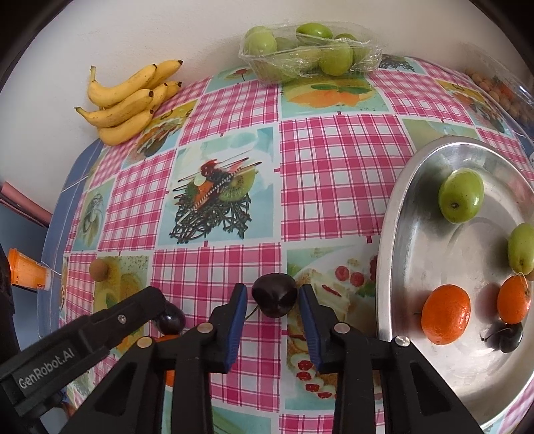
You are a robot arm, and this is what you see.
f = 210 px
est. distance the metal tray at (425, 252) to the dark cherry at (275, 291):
4.2 inches
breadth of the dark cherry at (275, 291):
1.0 inches
